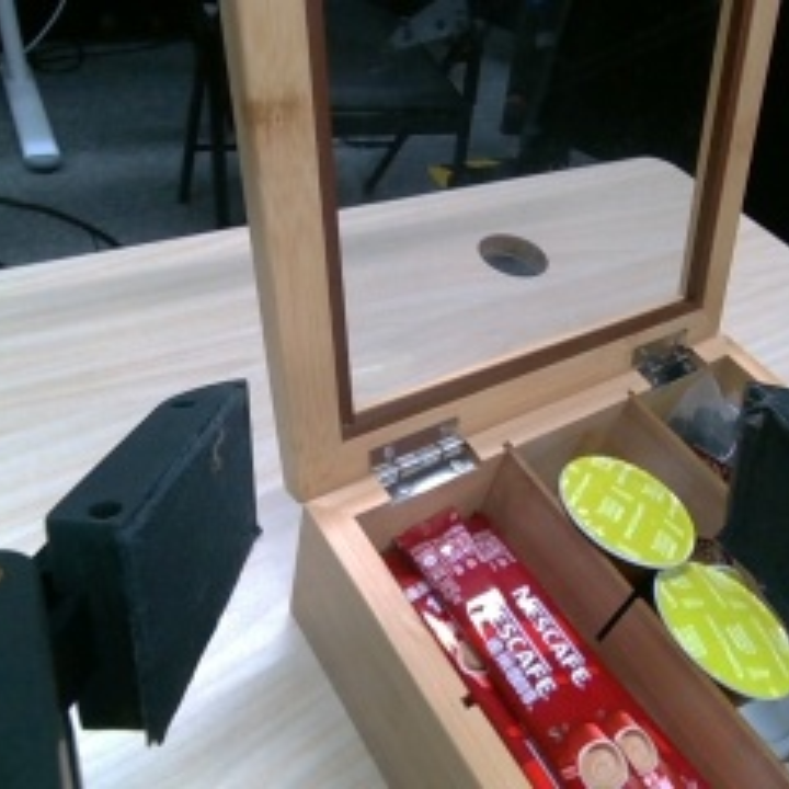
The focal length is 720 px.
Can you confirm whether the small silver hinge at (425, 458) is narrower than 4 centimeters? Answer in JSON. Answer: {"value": true}
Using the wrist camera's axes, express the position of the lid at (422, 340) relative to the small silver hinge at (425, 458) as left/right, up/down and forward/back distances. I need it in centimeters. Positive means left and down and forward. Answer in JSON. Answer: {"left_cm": 0.1, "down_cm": -4.2, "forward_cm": -0.7}
